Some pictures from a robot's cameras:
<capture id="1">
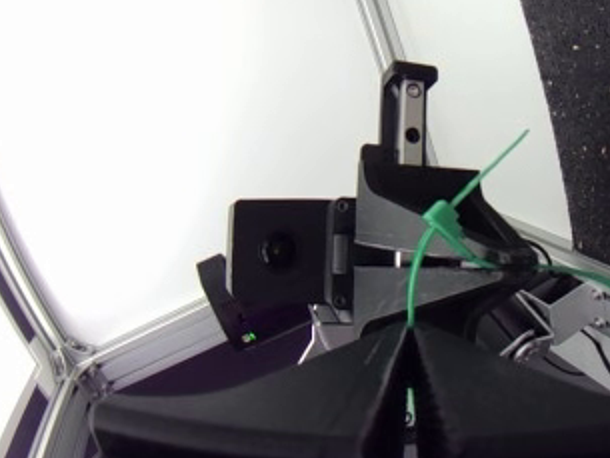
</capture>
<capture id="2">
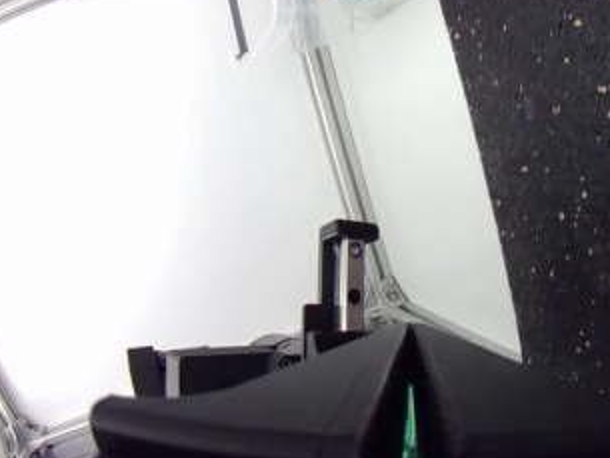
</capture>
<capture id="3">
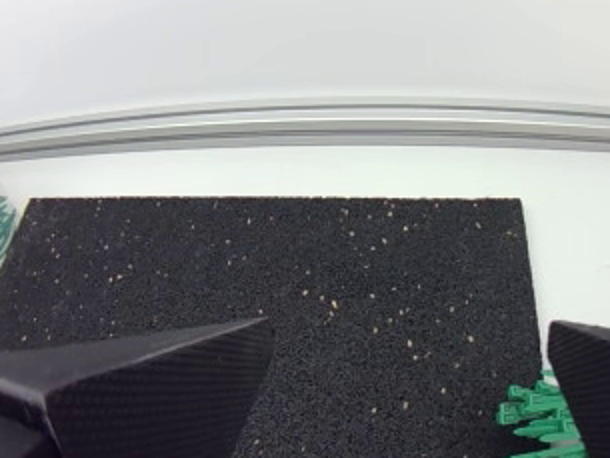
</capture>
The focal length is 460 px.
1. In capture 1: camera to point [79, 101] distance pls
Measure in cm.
I'd estimate 66.8 cm.
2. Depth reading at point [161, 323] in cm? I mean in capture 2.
Somewhere near 73.7 cm.
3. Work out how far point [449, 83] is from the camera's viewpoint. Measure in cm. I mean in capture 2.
Approximately 43.6 cm.
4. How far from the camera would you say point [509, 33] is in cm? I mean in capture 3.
38.7 cm.
